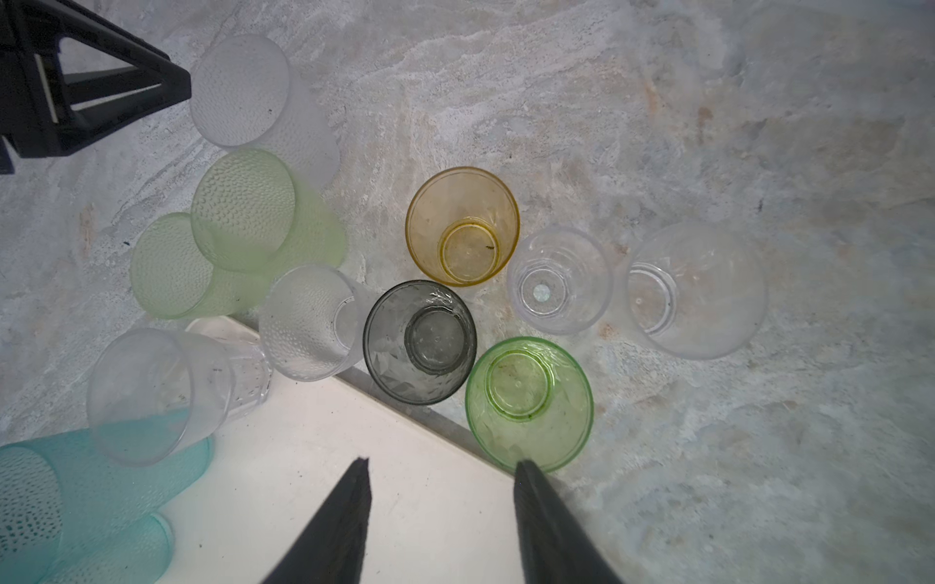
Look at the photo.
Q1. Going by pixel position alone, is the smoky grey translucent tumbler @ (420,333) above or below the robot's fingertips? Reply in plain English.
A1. The smoky grey translucent tumbler @ (420,333) appears above the robot's fingertips in the picture.

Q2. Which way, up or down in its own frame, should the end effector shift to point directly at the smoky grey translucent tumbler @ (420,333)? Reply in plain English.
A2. For pointing at the smoky grey translucent tumbler @ (420,333), the required vertical shift in the tool frame is down.

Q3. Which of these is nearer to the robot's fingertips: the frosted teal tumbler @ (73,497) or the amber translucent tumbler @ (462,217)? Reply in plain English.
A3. In the comparison of the frosted teal tumbler @ (73,497) and the amber translucent tumbler @ (462,217), the gripper's nearest is the amber translucent tumbler.

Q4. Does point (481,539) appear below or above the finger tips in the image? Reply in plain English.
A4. In the image, point (481,539) is below the finger tips.

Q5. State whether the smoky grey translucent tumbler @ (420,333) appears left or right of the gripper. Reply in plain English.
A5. The side of the gripper that the smoky grey translucent tumbler @ (420,333) is on is the left.

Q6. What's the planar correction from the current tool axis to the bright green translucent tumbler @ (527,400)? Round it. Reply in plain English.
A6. The in-plane displacement from the gripper axis to the bright green translucent tumbler @ (527,400) amounts to 0.07m to the right and 0.11m down.

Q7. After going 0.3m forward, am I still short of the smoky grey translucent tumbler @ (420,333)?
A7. no

